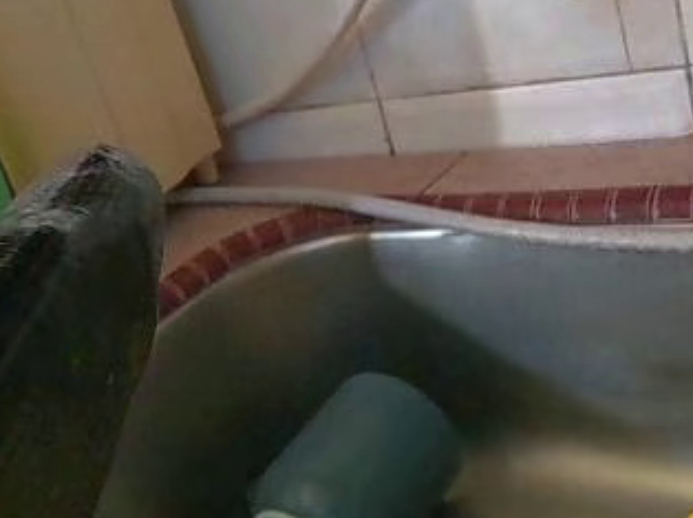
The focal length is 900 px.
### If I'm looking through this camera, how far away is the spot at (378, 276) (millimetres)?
486 mm.

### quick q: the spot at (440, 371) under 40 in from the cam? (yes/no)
Yes.

